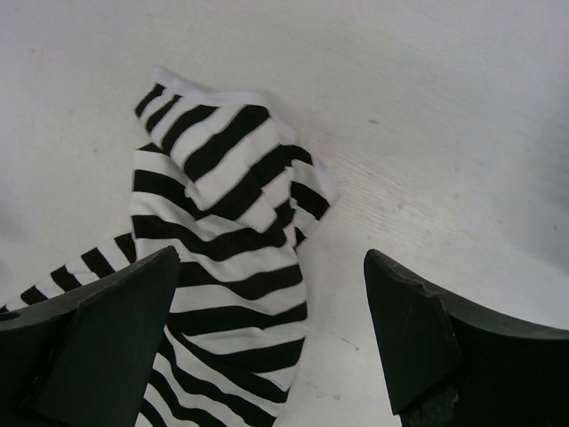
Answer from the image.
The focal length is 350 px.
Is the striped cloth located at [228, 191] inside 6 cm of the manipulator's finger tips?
nope
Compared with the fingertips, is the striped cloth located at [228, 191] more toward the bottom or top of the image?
top
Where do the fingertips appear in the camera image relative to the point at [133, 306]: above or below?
above
